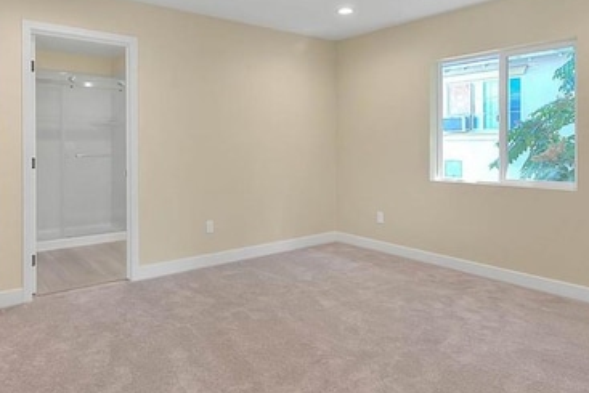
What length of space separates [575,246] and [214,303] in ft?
9.42

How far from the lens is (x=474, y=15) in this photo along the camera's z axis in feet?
13.5

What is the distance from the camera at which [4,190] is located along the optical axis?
3.06 m

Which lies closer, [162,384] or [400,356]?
[162,384]

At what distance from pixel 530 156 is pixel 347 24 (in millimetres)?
2177

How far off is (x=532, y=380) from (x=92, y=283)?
325 cm

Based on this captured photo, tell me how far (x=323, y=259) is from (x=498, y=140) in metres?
2.03

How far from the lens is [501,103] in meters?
4.14

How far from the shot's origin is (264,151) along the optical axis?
4777mm

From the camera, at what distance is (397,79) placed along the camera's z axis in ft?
15.7

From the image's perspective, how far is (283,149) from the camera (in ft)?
16.2

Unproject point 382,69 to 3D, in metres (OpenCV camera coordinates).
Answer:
(0.97, -1.44, 4.91)

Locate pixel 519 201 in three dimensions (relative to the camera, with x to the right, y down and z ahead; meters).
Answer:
(1.92, 0.01, 4.07)

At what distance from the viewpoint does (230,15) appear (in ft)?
13.6

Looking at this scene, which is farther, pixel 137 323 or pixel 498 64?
pixel 498 64

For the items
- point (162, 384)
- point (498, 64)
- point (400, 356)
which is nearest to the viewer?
point (162, 384)

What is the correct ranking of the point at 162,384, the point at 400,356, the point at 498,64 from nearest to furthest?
the point at 162,384
the point at 400,356
the point at 498,64

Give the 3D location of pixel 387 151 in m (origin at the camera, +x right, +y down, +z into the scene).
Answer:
(1.01, -0.53, 4.99)

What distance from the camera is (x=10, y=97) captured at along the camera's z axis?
3.01 m

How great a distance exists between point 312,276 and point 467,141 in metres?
2.02

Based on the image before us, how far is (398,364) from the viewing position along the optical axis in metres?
2.61

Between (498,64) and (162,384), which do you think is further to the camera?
(498,64)

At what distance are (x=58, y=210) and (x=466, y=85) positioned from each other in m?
4.90
